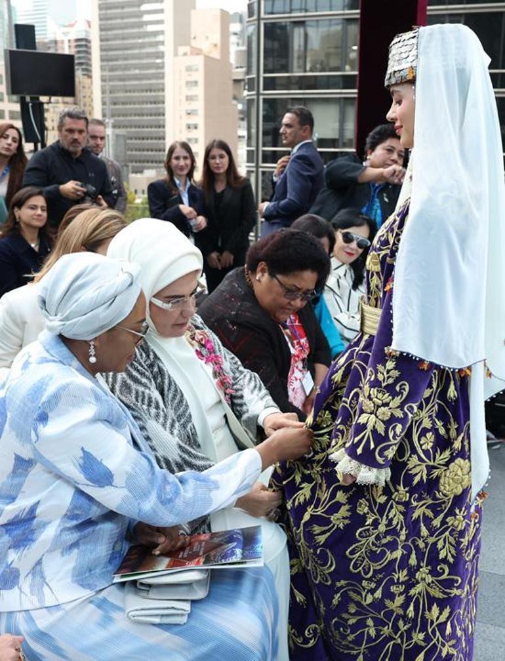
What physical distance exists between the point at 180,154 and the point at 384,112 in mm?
2013

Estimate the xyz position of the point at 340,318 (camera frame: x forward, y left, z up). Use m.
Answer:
(3.03, -0.38, 0.05)

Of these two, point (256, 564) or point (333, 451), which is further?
point (333, 451)

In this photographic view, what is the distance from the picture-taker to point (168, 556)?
1403mm

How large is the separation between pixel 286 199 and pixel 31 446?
2.98m

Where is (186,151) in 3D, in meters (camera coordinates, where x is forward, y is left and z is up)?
(5.11, 0.48, 1.31)

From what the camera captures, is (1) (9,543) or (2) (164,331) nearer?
(1) (9,543)

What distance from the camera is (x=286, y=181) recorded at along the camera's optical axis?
411 centimetres

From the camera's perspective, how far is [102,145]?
5688 mm

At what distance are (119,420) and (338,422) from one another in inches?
20.1

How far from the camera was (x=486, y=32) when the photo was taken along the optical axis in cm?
346

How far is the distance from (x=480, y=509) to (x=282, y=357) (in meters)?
0.85

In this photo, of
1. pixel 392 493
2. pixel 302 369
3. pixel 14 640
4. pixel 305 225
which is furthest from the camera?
pixel 305 225

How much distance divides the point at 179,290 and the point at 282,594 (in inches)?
29.3

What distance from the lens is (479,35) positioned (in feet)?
11.4

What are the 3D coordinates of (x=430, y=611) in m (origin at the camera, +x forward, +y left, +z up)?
(1.55, -0.40, -0.62)

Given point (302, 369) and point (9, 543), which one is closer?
point (9, 543)

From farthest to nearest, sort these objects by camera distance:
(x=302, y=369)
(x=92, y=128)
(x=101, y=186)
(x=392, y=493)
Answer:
(x=92, y=128)
(x=101, y=186)
(x=302, y=369)
(x=392, y=493)

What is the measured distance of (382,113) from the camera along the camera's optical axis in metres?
3.43

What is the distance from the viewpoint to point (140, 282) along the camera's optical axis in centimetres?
145

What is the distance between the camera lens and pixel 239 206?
16.4ft

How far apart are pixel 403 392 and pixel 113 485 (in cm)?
60

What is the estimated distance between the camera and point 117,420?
4.34 ft
